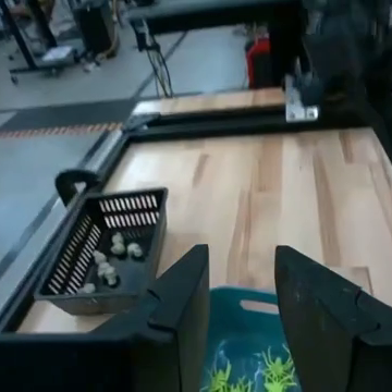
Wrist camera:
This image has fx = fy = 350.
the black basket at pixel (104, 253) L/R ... left
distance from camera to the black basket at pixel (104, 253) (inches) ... 17
